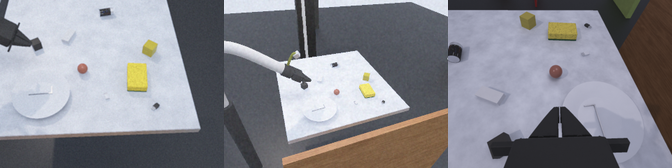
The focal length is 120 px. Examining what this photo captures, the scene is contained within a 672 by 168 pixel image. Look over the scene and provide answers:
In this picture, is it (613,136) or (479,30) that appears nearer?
(613,136)

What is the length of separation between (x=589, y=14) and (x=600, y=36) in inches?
6.79

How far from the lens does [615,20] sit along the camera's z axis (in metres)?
1.93

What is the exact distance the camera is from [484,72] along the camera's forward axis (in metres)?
0.36

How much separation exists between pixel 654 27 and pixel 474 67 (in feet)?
2.60

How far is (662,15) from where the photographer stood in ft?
1.75

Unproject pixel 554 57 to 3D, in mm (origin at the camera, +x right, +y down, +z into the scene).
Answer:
(-19, -92, 409)

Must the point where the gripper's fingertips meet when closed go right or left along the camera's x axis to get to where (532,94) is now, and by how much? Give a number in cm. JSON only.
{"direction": "left", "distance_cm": 7.7}

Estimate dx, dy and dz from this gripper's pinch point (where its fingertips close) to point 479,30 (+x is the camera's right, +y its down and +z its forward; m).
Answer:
(-0.315, -0.248, 0.300)

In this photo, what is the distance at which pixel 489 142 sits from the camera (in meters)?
0.23

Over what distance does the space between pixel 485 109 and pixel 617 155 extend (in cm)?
32.8

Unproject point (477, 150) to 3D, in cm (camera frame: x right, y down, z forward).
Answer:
(-17.7, 14.3, 25.5)

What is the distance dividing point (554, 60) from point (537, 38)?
0.431 ft

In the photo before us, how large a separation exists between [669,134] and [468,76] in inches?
32.79

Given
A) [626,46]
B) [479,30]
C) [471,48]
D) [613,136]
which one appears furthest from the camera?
[626,46]

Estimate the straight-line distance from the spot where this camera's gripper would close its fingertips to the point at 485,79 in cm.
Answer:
29.0

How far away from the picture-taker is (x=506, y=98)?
1.049ft

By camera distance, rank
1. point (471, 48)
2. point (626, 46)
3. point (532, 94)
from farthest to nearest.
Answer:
point (626, 46) → point (471, 48) → point (532, 94)

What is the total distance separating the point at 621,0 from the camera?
2.06 meters

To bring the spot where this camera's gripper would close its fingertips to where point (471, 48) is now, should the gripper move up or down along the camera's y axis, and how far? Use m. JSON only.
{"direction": "up", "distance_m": 0.160}

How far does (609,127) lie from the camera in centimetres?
29.1

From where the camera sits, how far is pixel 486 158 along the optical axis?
0.810 feet

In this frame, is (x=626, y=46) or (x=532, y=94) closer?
(x=532, y=94)

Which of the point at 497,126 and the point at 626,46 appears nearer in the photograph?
the point at 497,126

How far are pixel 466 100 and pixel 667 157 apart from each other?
1.666 ft

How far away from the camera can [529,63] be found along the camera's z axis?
39.0 centimetres

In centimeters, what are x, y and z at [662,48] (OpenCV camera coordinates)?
(47.4, -16.3, 54.5)
